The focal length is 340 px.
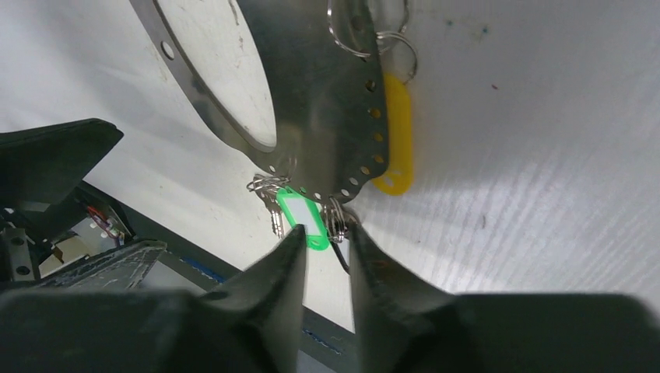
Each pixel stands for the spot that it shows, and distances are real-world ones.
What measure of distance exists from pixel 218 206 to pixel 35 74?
0.616ft

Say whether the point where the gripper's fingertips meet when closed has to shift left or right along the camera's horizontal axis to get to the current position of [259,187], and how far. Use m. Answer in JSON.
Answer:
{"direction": "left", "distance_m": 0.039}

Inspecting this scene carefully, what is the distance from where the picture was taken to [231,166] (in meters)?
0.20

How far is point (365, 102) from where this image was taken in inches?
4.52

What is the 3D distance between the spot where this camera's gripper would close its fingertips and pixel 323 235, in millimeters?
36

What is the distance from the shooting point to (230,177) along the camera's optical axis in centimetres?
20.8

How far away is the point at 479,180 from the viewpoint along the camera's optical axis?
0.12 m

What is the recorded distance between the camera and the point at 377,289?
0.253 feet

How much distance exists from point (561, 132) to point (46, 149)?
20.9cm

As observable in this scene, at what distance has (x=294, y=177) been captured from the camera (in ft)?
0.53

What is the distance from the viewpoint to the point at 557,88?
0.287ft

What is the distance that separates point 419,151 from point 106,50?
18.5 centimetres

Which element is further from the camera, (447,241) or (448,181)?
(447,241)

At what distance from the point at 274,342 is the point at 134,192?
31.4 cm

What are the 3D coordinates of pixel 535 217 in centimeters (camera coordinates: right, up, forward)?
(7.1, -1.0, 11.5)

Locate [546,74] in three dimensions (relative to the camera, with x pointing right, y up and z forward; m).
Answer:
(0.056, 0.030, 0.087)

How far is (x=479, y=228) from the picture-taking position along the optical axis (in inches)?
5.17

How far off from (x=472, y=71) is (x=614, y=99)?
1.36 inches

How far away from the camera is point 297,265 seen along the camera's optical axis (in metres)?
0.11

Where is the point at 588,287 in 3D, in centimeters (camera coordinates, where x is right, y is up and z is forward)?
(9.5, -3.6, 12.2)

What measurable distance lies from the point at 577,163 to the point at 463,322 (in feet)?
0.29

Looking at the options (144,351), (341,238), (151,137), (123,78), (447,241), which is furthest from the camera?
(151,137)

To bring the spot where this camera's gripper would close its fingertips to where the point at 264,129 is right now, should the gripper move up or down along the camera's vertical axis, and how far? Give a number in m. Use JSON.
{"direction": "up", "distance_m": 0.047}

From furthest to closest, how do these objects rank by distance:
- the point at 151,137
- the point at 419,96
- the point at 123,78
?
the point at 151,137, the point at 123,78, the point at 419,96

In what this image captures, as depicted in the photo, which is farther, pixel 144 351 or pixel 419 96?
pixel 419 96

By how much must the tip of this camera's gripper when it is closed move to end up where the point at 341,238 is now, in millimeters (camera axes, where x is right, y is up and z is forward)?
(7, -8, 29)

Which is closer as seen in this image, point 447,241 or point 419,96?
point 419,96
